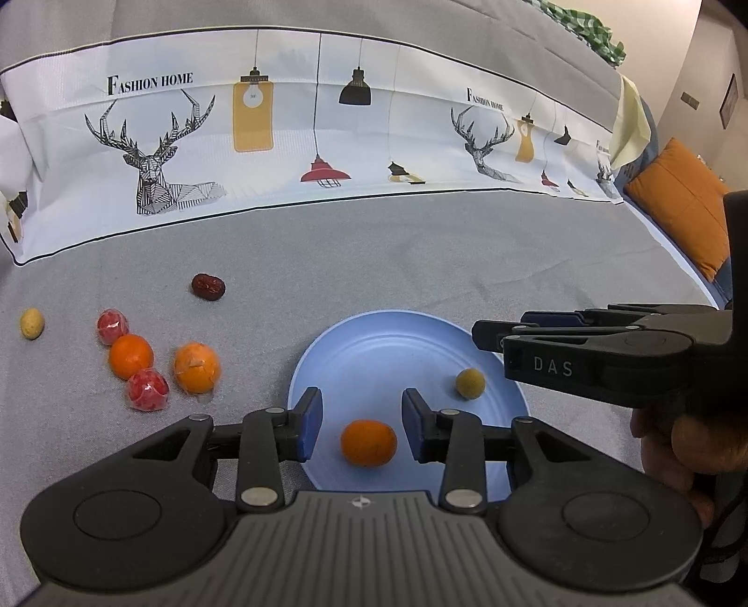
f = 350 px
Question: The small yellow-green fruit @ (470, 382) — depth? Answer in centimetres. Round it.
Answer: About 28 centimetres.

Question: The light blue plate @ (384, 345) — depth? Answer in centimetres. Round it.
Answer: About 30 centimetres.

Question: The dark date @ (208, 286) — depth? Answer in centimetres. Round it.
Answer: About 29 centimetres.

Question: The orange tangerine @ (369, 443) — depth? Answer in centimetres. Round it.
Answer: About 22 centimetres.

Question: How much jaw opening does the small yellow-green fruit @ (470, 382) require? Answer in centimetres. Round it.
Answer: I'd put it at 3 centimetres.

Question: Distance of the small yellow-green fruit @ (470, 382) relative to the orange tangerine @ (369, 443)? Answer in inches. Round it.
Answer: The distance is about 4 inches.

